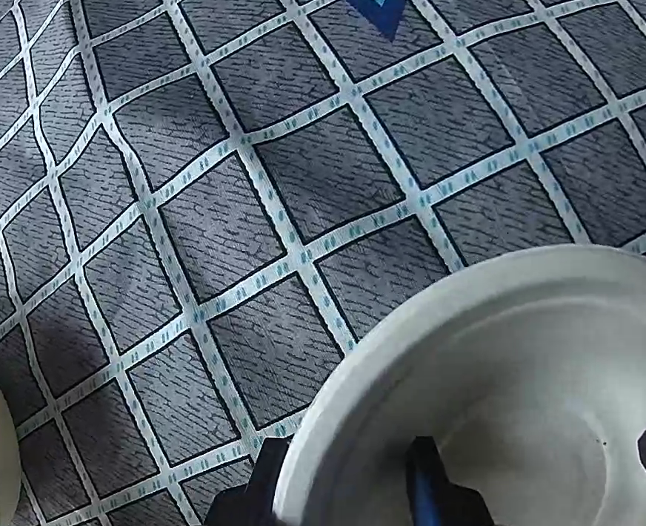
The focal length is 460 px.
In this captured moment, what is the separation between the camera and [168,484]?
0.453ft

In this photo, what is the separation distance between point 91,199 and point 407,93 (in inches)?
4.59

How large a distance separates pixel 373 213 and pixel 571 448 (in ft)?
0.30

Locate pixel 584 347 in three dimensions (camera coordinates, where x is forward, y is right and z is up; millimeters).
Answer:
(97, 64, -19)

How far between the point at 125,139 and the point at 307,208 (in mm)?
75

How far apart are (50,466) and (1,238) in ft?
0.33

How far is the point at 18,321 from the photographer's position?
15.8cm

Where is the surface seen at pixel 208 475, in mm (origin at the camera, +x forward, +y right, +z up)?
(136, -39, -68)

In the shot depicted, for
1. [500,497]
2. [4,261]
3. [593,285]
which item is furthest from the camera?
[4,261]

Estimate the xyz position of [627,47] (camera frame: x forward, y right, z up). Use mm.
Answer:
(125, 105, 83)

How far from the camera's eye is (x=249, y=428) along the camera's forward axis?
13.5cm

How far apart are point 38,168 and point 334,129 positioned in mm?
125

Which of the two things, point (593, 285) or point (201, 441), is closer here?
point (593, 285)

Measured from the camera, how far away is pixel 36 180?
0.534ft

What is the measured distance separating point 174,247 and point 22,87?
0.419ft

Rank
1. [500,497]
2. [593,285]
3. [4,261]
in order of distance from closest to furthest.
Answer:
1. [593,285]
2. [500,497]
3. [4,261]

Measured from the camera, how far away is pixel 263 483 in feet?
0.29

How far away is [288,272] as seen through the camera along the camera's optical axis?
0.449 feet

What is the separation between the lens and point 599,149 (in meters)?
0.12

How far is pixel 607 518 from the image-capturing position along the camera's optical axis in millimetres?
102

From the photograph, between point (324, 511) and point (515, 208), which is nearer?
point (324, 511)

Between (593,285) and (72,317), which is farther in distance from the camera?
(72,317)

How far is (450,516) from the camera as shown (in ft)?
0.25
